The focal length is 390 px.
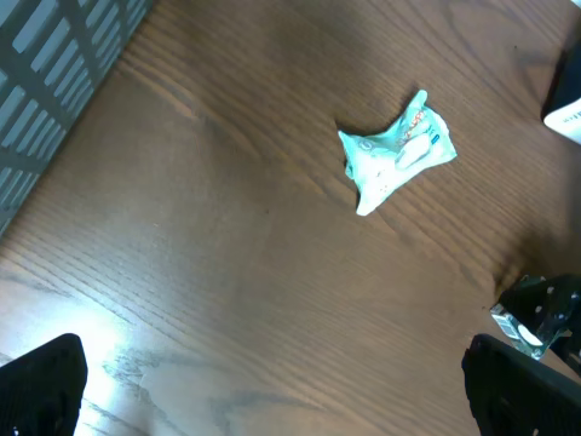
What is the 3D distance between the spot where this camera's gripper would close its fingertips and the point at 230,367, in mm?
285

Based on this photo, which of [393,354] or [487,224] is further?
[487,224]

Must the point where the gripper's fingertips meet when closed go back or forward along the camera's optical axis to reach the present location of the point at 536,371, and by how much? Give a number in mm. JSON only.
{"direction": "back", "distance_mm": 20}

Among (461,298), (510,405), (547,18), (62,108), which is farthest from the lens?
(547,18)

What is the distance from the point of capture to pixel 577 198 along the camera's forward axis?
47.1 cm

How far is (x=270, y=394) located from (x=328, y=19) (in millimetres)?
363

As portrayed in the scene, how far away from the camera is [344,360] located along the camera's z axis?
38.8 centimetres

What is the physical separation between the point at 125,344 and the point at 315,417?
0.630 ft

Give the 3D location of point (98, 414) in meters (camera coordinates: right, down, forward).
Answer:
(-0.164, 0.168, 0.325)

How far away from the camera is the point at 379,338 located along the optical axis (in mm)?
398

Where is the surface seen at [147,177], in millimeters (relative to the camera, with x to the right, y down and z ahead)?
(-125, -35, 337)

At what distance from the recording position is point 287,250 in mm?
372

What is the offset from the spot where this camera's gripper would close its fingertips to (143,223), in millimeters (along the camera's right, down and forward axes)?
(-122, -29, 240)

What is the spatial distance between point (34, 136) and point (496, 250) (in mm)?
442

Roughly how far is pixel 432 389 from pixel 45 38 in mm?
441

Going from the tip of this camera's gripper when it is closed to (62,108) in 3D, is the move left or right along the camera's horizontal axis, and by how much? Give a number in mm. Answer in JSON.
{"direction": "left", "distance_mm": 146}

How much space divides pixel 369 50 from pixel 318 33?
5.5 cm

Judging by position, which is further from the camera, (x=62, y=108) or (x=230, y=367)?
(x=230, y=367)

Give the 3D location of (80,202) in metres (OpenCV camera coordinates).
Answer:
(-0.177, -0.013, 0.321)

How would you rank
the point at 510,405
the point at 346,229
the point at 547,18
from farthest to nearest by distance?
the point at 547,18
the point at 346,229
the point at 510,405

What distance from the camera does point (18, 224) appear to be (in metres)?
0.31

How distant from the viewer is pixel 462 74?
428 mm

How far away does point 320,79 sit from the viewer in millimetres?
382

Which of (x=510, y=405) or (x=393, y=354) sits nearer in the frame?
(x=510, y=405)

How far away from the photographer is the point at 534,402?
0.226 ft

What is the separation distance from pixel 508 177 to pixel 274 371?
327 mm

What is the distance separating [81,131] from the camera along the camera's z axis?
1.057ft
